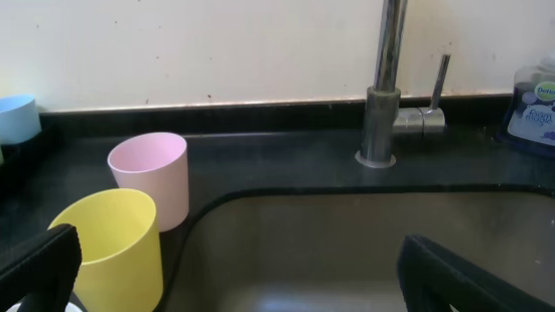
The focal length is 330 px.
Query: With x increasing rightward, is the step dx from the faucet to the image centre positive?
Result: no
Query: A guess about which side of the yellow cup @ (119, 281) the faucet is on turned out incorrect. Which side was guessed, left or right?
Result: left
Query: If the image is revealed gradually from the bottom up, which of the faucet or the yellow cup @ (119, 281) appears last?
Result: the faucet
